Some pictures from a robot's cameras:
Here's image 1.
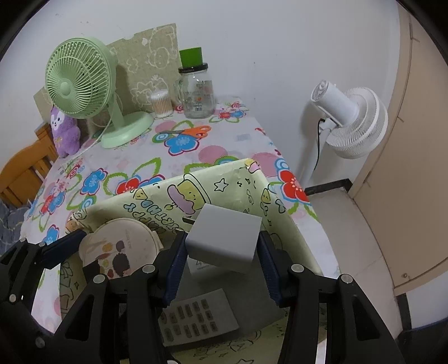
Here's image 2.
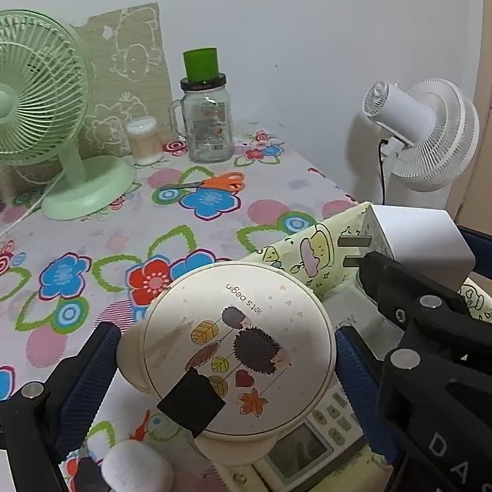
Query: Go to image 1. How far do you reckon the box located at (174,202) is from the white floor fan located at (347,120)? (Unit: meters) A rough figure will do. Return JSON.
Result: {"value_m": 0.57}
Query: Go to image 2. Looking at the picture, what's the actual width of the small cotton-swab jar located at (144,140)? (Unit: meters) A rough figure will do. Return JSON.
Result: {"value_m": 0.05}
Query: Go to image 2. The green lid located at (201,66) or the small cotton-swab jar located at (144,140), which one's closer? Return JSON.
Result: {"value": "green lid"}
